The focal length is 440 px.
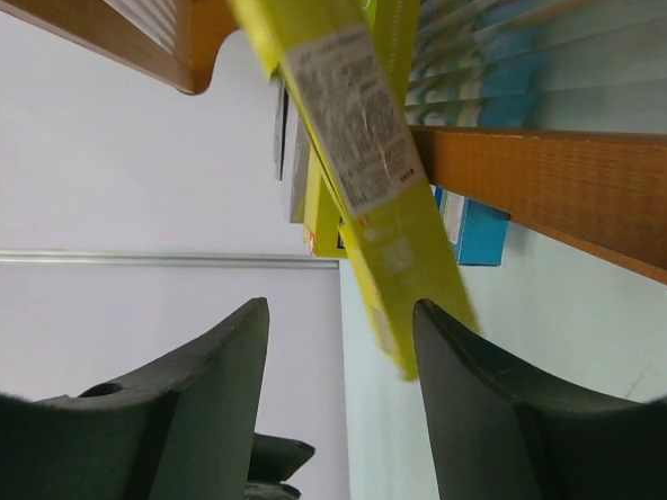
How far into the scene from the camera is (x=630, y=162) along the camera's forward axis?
0.073m

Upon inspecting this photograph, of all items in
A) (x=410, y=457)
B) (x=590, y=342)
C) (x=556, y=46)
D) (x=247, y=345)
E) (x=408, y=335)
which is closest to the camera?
(x=247, y=345)

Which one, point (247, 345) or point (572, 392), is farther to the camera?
point (247, 345)

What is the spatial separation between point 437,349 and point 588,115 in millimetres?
249

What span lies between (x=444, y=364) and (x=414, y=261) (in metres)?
0.077

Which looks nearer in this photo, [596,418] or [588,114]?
[596,418]

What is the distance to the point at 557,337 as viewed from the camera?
1.016 ft

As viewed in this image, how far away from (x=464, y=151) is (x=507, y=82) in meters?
0.237

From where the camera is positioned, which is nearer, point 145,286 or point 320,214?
point 320,214

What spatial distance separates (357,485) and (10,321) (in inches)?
33.65

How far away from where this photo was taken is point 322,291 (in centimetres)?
117.7

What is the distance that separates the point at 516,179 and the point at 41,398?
115.7 centimetres

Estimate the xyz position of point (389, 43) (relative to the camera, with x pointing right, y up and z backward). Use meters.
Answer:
(0.023, 0.086, -0.183)

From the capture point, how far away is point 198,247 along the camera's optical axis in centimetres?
107.3

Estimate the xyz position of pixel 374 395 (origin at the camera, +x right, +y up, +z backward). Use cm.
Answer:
(7.5, -26.7, -80.1)

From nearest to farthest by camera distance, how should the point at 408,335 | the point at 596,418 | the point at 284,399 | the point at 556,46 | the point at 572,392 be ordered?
the point at 596,418 < the point at 572,392 < the point at 408,335 < the point at 556,46 < the point at 284,399

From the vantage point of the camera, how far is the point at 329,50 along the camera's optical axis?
16.3 cm

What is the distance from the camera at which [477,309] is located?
16.93 inches

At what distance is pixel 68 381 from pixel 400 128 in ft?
3.557

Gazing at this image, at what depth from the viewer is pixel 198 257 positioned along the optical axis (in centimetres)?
112.0

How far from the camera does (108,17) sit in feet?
0.724

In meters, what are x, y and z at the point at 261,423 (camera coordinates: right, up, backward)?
(-0.168, -0.410, -1.033)

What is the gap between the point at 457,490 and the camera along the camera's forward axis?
0.089m
